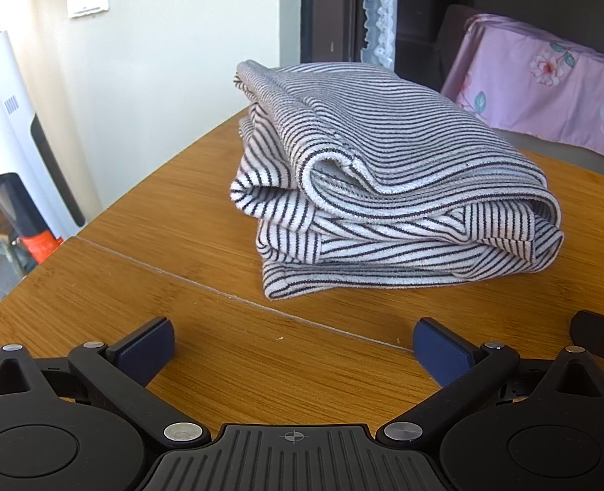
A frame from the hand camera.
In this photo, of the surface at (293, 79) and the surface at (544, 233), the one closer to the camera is the surface at (544, 233).
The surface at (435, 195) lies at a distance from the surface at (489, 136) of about 69 millimetres.
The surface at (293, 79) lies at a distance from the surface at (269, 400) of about 173 millimetres.
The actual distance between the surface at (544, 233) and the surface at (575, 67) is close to 1106 millimetres.
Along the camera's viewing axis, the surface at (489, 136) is 186 millimetres out.
